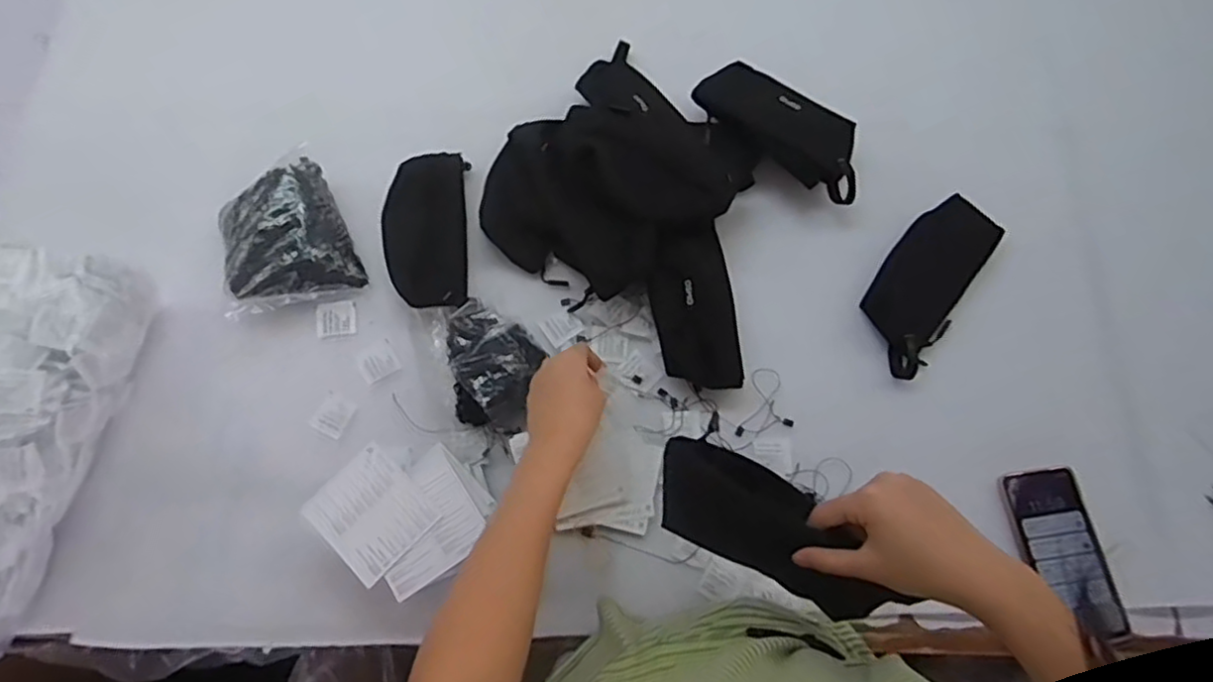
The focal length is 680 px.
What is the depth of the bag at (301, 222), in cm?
75.6
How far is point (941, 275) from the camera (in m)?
0.738
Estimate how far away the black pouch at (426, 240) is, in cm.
76.7
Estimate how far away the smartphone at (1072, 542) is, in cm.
67.7
